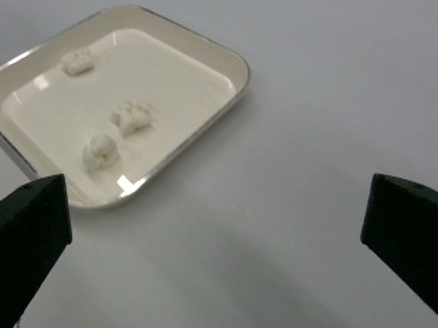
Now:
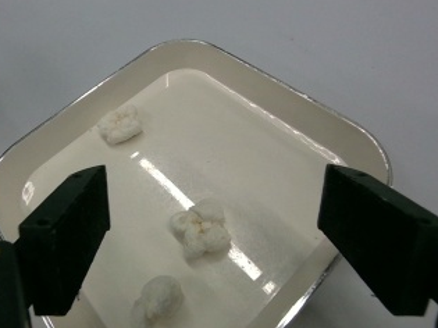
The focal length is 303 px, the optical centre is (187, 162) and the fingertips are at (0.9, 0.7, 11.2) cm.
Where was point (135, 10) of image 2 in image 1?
out of view
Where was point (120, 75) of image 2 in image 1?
[77, 28]
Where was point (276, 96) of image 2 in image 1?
[185, 40]
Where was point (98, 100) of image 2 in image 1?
[59, 47]
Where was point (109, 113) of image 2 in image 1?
[69, 53]
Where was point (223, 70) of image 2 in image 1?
[153, 27]
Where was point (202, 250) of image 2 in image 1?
[132, 125]
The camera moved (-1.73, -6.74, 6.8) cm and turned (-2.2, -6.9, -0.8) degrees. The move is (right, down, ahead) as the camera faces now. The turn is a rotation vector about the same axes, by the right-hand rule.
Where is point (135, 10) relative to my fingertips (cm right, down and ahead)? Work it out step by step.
Match in image 1: out of view, so can't triangulate
Depth by eye: about 24.9 cm
Right of the camera = (x - centre x) * depth / focal length = (135 - 187) * 24.9 / 303 = -4.3 cm
Down from the camera = (y - centre y) * depth / focal length = (10 - 162) * 24.9 / 303 = -12.5 cm
From the fingertips = (right, down, depth) - fingertips = (-4.3, -12.5, 24.9) - (0.9, 0.7, 11.2) = (-5.2, -13.2, 13.7) cm
Would closing now pinch that exact spot? no
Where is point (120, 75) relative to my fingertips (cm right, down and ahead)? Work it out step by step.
Match in image 1: (77, 28)
Lens distortion: small
Without the rotation = (77, 28) rotated by (2.2, 6.9, 0.8) degrees = (117, 18)
Disparity in y = 18 - 75 = -57 px
Pixels from centre = 18 - 162 = -144 px
Depth = (focal length * move down - pixels from centre * move ahead) / disparity = (303 * (-6.74) - (-144) * 6.8) / (-57) = (-2042.22 - (-979.2)) / (-57) = -1063.02 / (-57) = 18.6 cm
Right of the camera = (x - centre x) * depth / focal length = (120 - 187) * 18.6 / 303 = -4.1 cm
Down from the camera = (y - centre y) * depth / focal length = (75 - 162) * 18.6 / 303 = -5.3 cm
From the fingertips = (right, down, depth) - fingertips = (-4.1, -5.3, 18.6) - (0.9, 0.7, 11.2) = (-5.0, -6.0, 7.4) cm
Would closing now pinch that exact spot? no
